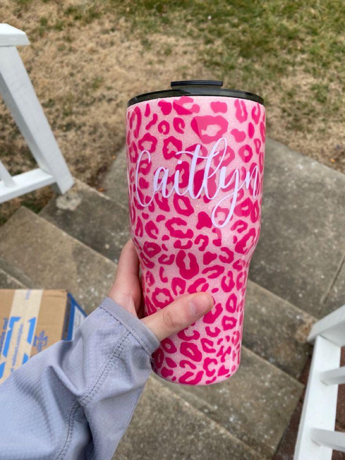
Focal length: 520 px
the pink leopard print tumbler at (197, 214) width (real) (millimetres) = 97
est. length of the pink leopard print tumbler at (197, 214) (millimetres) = 227
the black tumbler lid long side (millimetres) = 96
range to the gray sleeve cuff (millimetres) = 409
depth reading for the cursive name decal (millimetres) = 379
